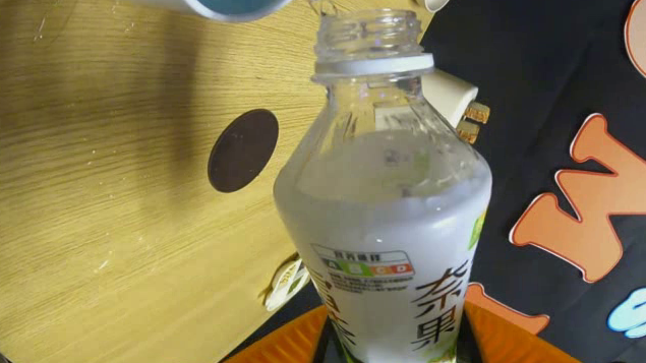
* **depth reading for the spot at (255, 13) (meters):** 0.153
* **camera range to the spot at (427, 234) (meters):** 0.073
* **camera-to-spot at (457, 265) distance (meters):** 0.085
